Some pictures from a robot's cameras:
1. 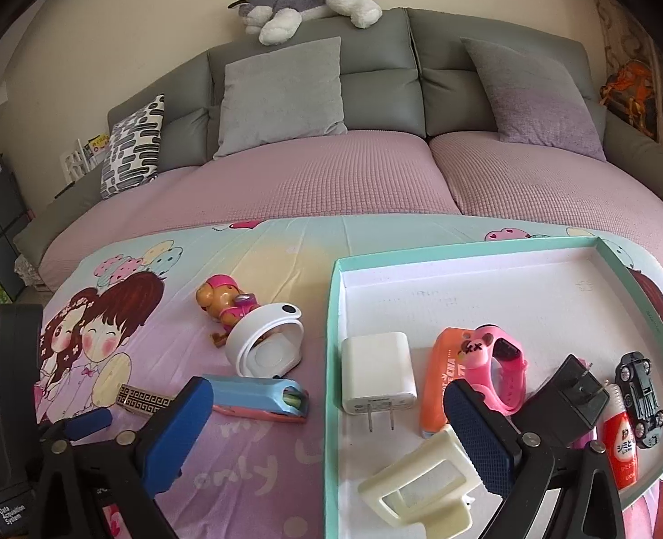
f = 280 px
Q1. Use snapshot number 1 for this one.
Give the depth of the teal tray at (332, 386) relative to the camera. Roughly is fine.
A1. The depth of the teal tray at (332, 386) is 148mm.

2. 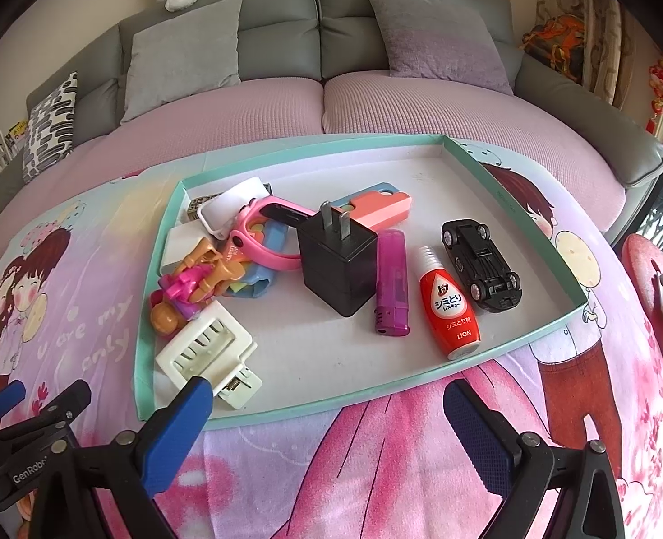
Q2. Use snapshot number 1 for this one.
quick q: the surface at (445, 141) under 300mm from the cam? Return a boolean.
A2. false

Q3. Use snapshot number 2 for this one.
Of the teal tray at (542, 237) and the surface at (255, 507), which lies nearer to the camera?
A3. Between the teal tray at (542, 237) and the surface at (255, 507), the one closer to the camera is the surface at (255, 507).

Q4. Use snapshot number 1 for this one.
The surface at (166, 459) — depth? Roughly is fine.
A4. The surface at (166, 459) has a depth from the camera of 59mm.

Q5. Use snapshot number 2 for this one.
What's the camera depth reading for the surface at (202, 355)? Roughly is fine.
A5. The camera is separated from the surface at (202, 355) by 131mm.

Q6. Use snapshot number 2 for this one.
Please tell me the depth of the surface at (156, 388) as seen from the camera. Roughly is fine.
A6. The surface at (156, 388) has a depth from the camera of 132mm.

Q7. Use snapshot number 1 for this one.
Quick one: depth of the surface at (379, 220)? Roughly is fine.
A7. In camera coordinates, the surface at (379, 220) has a depth of 316mm.

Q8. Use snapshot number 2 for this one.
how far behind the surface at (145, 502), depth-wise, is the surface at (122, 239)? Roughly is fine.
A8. Measured from the camera, the surface at (122, 239) sits behind the surface at (145, 502) by 203mm.

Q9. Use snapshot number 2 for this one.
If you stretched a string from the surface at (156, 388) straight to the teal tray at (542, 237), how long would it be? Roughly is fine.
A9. The distance separating the surface at (156, 388) and the teal tray at (542, 237) is roughly 292mm.

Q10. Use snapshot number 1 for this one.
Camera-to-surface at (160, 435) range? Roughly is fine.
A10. The range from the camera to the surface at (160, 435) is 61mm.

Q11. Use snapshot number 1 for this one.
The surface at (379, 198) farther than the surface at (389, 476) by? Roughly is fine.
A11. Behind the surface at (389, 476), at a greater camera distance, sits the surface at (379, 198), by 301mm.

